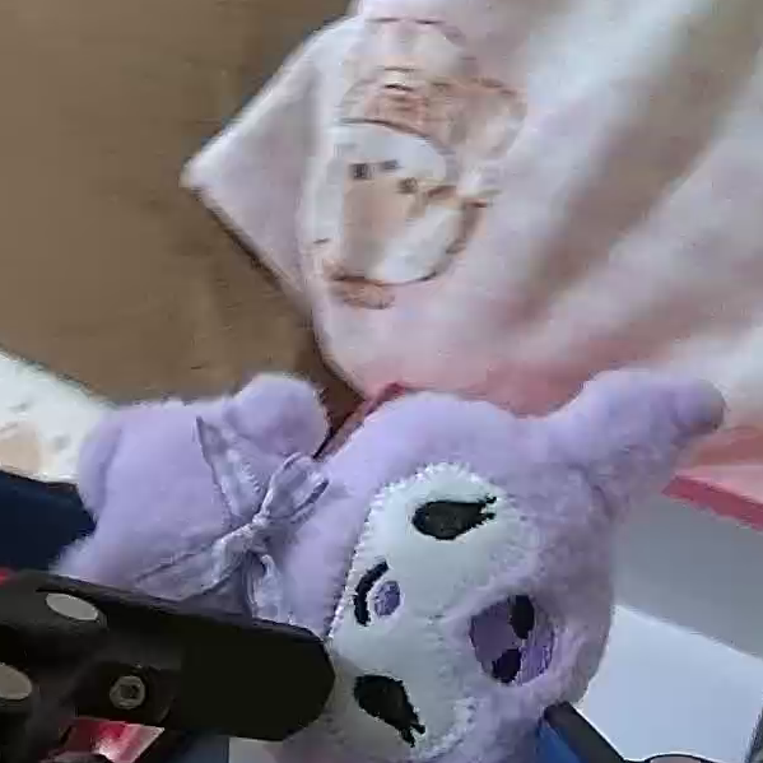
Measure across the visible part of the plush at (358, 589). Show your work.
Physical span ≈ 9.8 cm
Opposite edges: (80, 489), (592, 673)
Apparent span = √((592 − 80)² + (673 − 489)²) = 544 px
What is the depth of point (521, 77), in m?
0.350
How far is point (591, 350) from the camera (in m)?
0.395
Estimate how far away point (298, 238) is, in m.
0.459
